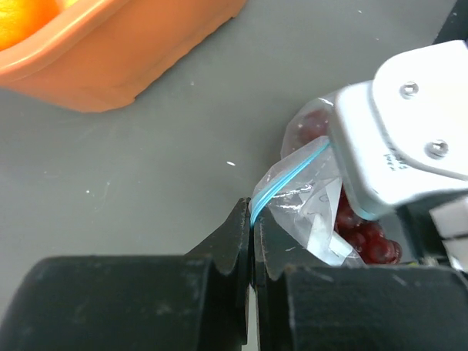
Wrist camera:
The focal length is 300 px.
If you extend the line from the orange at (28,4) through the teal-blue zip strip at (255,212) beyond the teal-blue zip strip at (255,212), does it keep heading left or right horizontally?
right
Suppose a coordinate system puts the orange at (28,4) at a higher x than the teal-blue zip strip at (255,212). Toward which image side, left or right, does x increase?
left
